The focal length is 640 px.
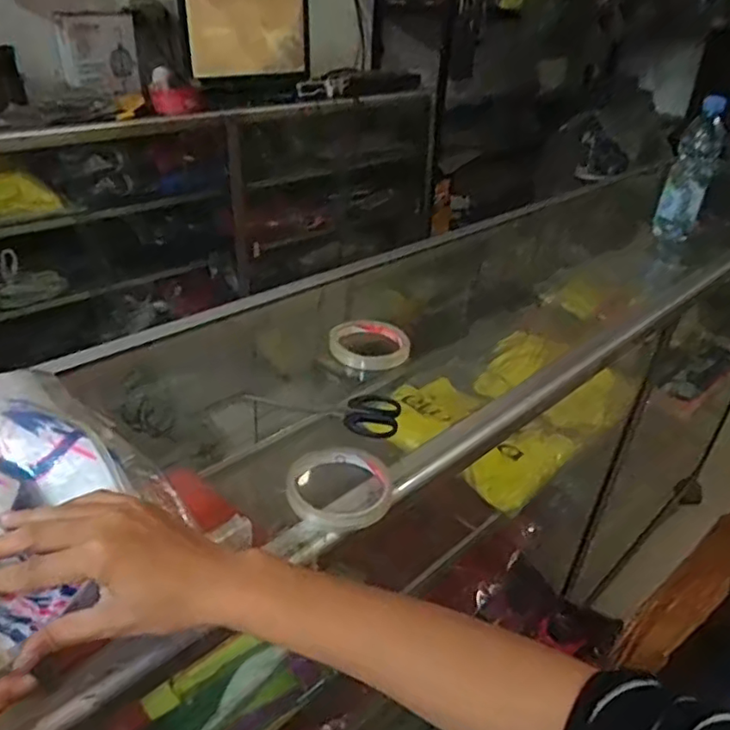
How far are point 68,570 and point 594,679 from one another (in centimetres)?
29.8

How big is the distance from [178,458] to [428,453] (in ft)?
6.33

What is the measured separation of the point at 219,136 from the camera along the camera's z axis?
194.8 cm

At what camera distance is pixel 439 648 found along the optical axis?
37.5cm

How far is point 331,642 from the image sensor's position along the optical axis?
376 millimetres

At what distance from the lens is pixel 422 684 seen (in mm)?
371

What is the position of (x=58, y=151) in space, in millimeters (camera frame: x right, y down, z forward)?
(-835, -584, 1738)

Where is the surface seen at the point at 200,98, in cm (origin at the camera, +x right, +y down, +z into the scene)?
(-50.7, -82.0, 196.0)

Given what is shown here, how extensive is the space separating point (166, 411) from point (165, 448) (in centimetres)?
14.4

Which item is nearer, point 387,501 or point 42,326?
point 387,501

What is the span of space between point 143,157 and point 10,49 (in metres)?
0.41

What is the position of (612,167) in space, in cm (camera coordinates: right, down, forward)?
(99.6, -79.5, 256.2)

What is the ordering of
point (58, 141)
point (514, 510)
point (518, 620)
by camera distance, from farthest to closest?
point (58, 141), point (518, 620), point (514, 510)

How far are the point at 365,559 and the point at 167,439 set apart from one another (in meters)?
1.61

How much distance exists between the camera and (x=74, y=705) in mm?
375

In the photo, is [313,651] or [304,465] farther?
[304,465]

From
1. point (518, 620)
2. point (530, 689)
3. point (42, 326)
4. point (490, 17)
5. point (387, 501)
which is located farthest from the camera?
point (490, 17)

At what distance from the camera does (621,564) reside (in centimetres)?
173.3

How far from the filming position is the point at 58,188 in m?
1.77

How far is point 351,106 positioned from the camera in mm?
2463

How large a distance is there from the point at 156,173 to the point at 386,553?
141.2cm

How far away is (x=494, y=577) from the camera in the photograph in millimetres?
1222
